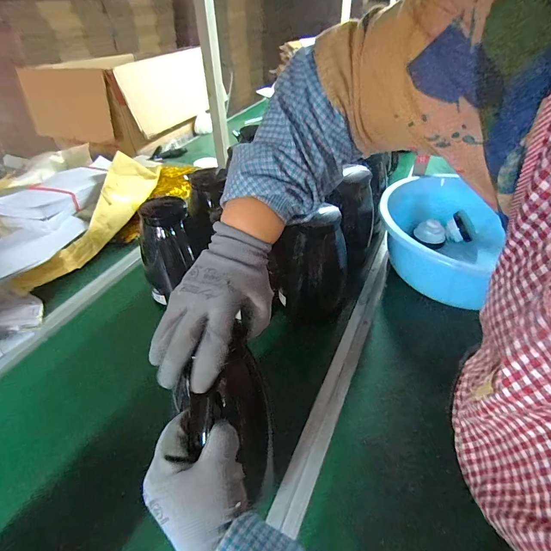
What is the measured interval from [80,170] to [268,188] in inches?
30.10

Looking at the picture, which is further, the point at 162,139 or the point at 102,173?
the point at 162,139

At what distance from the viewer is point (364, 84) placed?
0.968ft

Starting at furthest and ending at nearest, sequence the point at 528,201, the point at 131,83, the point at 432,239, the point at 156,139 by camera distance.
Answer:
the point at 156,139, the point at 131,83, the point at 432,239, the point at 528,201

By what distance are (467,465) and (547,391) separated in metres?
0.19

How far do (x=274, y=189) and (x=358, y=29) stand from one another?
157mm

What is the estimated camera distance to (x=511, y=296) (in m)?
0.27

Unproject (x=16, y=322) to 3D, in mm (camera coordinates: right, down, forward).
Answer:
(-487, 88, 624)

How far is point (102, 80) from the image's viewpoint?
3.449 ft

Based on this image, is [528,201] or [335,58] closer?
[528,201]

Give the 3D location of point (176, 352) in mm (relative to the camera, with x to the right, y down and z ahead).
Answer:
(-92, 71, 308)

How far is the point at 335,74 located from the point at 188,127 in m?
1.23

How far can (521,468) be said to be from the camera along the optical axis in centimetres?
26.3

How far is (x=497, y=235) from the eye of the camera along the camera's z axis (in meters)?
0.77

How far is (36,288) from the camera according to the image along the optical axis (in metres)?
0.69

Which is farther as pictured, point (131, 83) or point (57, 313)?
point (131, 83)

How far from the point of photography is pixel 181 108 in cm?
132.3

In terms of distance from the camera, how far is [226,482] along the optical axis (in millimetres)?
253

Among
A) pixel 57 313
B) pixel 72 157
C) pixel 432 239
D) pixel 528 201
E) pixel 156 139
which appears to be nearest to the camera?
pixel 528 201

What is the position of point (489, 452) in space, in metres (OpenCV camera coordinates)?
(0.198, 0.163, 0.306)

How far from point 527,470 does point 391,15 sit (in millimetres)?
376

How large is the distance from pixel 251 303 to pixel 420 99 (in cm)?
23.3

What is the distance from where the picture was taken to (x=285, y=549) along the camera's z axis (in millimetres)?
243
